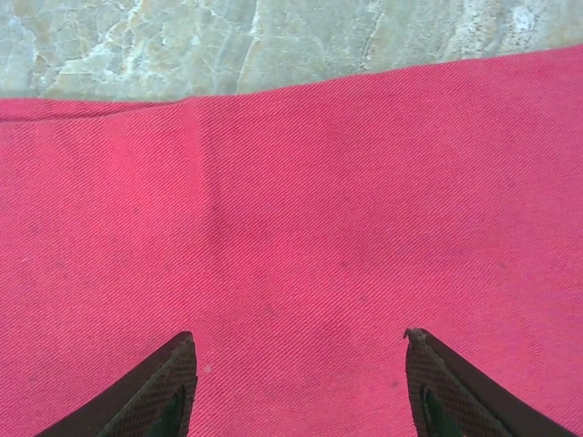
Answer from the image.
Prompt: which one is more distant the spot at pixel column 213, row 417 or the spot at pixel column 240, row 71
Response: spot at pixel column 240, row 71

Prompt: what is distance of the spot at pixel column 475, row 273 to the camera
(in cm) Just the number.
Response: 17.6

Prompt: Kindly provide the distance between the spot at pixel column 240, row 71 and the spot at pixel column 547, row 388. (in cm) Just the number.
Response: 21.9

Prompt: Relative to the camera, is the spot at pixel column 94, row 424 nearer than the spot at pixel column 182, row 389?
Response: Yes

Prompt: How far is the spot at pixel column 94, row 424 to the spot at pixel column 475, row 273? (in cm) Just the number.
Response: 17.1

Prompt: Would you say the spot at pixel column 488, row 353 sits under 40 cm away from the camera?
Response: Yes

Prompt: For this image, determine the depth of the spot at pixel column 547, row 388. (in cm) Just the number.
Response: 16.9

